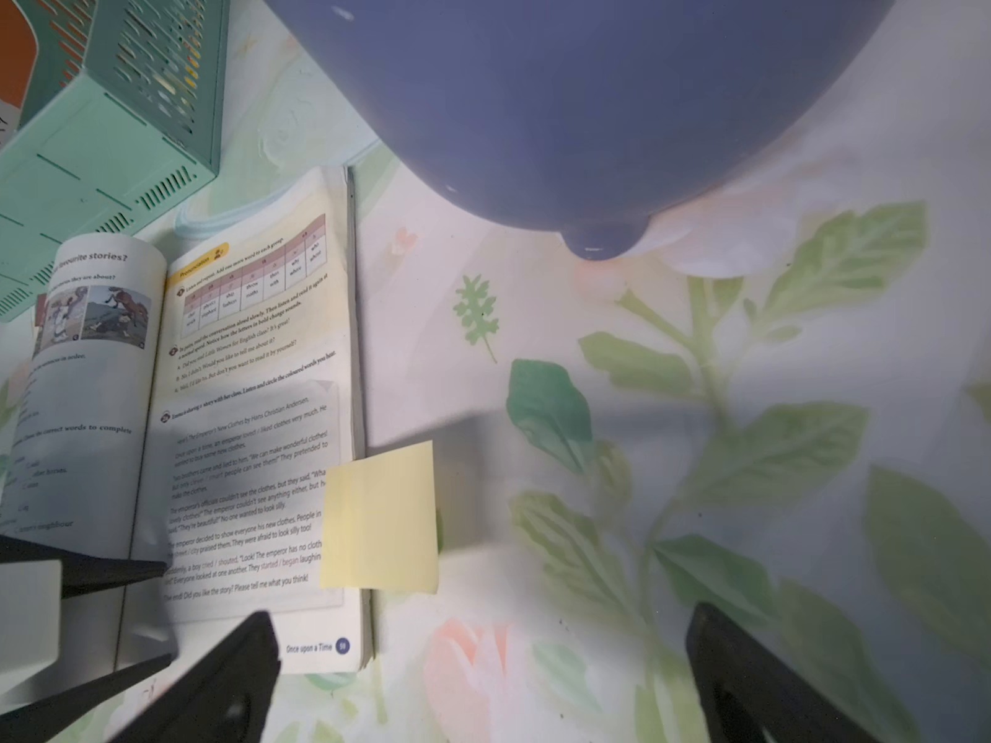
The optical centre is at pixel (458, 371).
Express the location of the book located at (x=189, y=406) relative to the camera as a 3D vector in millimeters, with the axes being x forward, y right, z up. (272, -180, -15)
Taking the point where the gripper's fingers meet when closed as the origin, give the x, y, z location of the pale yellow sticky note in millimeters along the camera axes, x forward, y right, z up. (81, -37, 7)
